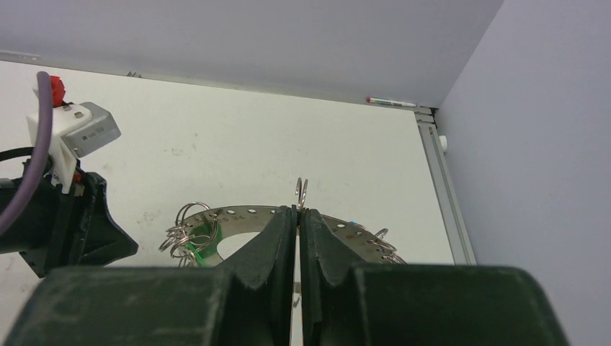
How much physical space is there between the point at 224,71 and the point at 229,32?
0.10m

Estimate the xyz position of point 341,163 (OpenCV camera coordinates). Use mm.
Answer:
(78, -17, 633)

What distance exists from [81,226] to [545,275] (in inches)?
22.68

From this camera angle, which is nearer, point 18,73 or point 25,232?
point 25,232

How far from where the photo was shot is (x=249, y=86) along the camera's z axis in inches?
30.03

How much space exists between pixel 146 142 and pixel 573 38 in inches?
28.38

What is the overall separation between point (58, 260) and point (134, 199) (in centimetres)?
27.6

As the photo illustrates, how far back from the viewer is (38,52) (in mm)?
727

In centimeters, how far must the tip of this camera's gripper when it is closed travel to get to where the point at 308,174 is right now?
45.8

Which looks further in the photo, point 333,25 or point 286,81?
point 286,81

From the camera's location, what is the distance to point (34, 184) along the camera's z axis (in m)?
0.23

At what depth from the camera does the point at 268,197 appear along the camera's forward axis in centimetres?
56.3

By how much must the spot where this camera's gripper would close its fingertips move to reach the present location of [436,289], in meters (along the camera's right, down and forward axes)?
(0.017, -0.006, -0.117)

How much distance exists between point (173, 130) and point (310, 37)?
34.7 cm

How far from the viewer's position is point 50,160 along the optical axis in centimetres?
25.0

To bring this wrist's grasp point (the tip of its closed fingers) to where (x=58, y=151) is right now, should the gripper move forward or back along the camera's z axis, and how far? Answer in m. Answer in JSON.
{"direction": "forward", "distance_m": 0.094}

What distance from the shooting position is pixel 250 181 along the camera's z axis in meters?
0.58

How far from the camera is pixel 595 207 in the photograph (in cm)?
38.4

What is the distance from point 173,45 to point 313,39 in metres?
0.32

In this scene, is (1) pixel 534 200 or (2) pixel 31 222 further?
(1) pixel 534 200

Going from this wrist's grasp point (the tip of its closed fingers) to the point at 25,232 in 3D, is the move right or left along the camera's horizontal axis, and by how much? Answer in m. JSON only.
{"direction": "left", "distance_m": 0.220}

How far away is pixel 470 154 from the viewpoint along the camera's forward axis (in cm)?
65.1

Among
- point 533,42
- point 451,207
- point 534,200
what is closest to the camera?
point 534,200

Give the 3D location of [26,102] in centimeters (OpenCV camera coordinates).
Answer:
(-56.3, -14.2, 62.8)

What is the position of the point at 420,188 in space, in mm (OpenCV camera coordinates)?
(233, 32, 620)

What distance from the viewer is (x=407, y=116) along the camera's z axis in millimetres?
753

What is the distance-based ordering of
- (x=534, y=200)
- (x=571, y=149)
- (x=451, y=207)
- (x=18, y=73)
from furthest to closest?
(x=18, y=73) > (x=451, y=207) > (x=534, y=200) > (x=571, y=149)
